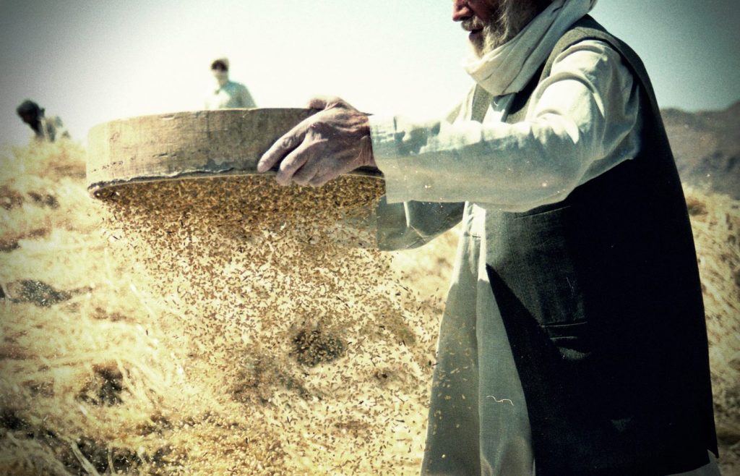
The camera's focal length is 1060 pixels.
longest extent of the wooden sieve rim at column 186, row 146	0.48 metres
